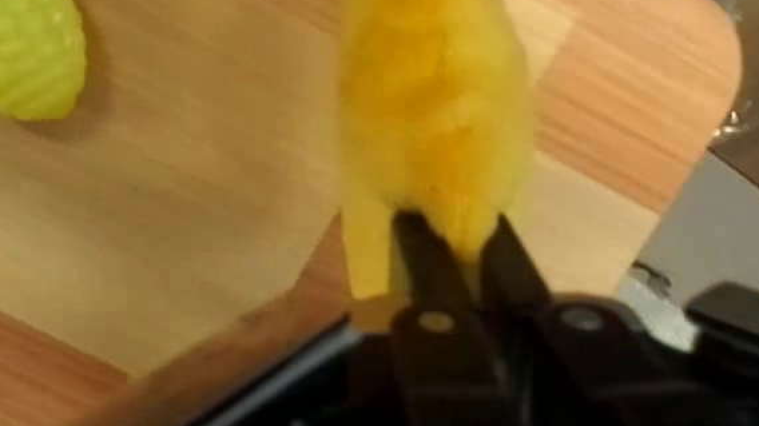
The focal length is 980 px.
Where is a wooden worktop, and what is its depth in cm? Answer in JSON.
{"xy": [206, 186], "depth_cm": 21.8}
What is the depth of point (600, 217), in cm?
22.0
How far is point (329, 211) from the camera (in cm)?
21.9
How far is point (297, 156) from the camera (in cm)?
21.7
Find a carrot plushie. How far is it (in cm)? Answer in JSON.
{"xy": [430, 39], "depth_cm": 16.4}
